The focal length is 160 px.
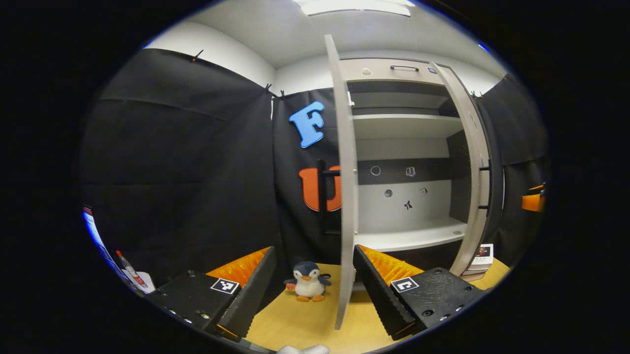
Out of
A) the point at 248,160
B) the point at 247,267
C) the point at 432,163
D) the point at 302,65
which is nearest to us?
the point at 247,267

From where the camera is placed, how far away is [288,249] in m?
1.07

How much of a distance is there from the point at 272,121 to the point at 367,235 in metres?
1.04

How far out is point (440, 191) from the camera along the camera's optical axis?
54.7 centimetres

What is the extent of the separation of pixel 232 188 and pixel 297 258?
0.77 m

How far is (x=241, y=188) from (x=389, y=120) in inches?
31.57

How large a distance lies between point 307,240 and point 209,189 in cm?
74.7

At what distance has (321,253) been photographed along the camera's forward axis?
39.92 inches

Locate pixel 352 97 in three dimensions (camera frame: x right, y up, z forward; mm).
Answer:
(146, 360, 520)

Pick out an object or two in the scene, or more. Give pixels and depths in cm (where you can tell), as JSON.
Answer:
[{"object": "grey cabinet", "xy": [408, 132], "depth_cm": 51.7}, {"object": "red-capped marker", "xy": [129, 269]}, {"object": "wooden tabletop", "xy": [295, 319]}, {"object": "shelves", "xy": [411, 238], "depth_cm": 40.6}, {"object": "penguin plush", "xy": [307, 281], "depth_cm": 53.9}]

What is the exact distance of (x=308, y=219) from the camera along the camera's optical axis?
40.35 inches

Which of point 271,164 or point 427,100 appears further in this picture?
point 271,164

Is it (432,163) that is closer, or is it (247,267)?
(247,267)

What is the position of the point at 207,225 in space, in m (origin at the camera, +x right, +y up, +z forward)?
(-0.520, -0.256, 0.606)

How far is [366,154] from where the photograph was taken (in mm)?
636

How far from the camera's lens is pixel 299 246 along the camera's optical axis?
3.445ft

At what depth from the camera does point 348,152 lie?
6.80 inches

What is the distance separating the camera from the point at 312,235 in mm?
1022
